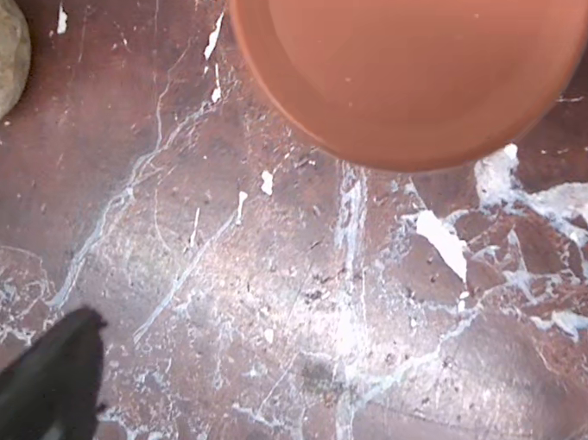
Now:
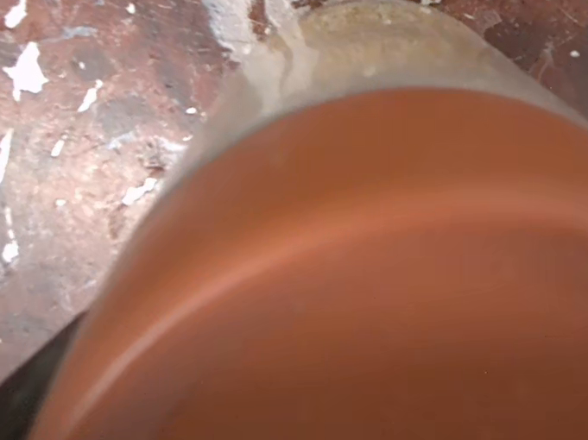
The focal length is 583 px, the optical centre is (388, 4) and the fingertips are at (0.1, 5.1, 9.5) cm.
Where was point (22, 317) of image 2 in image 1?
[220, 140]
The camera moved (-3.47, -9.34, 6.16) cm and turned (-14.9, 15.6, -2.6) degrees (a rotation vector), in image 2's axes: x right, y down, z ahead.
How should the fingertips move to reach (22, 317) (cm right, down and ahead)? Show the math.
Match in image 1: (220, 140)
Lens distortion: small
Without the rotation = (220, 140) rotated by (14.9, -15.6, 2.6) degrees = (32, -20)
Shift in y = -20 − 317 = -337 px
Pixels from centre = -20 − 4 = -24 px
Depth = (focal length × move down − pixels from centre × move ahead) / shift = (583 × (-9.34) − (-24) × 6.16) / (-337) = (-5445.22 − (-147.84)) / (-337) = -5297.38 / (-337) = 15.7 cm
Right of the camera ≈ -9.8 cm
Down from the camera ≈ 7.9 cm
From the fingertips = (right, down, depth) − fingertips = (-9.8, 7.9, 15.7) − (0.1, 5.1, 9.5) = (-9.9, 2.8, 6.2) cm
Between the fingers? no
